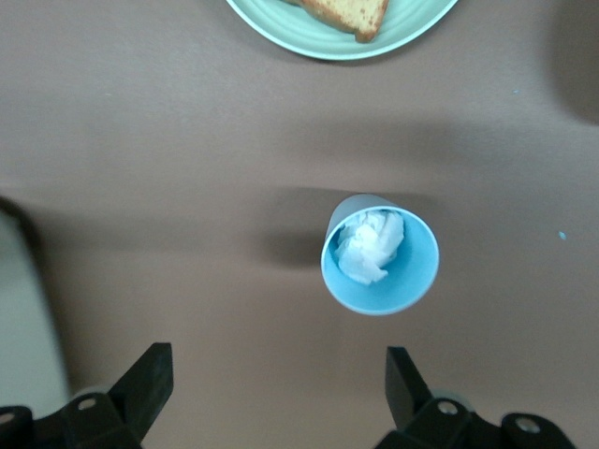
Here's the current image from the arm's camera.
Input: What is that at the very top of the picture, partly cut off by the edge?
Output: A plate with bread on it
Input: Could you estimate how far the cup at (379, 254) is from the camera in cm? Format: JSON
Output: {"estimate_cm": 27.8}
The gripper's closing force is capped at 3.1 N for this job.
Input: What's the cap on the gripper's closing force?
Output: 3.1 N
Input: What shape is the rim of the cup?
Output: Round
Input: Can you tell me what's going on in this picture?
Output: A blue cup with a crumpled white wad inside sits on a plain grayish-brown surface, with part of a plate of bread at the top, a pale object at the left and black gripper fingers at the bottom.
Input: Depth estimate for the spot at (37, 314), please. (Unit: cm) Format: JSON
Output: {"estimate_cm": 31.7}
